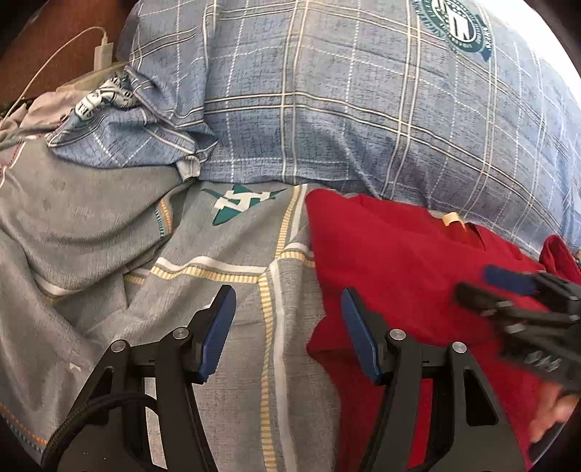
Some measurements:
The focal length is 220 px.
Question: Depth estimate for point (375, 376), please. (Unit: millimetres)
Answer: 62

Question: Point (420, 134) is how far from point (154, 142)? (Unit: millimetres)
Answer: 331

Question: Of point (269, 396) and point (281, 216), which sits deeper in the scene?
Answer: point (281, 216)

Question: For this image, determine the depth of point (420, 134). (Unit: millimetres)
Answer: 225

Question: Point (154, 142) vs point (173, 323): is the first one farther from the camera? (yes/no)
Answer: yes

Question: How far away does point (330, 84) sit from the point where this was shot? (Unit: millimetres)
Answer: 219

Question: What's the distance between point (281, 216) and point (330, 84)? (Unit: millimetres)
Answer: 171

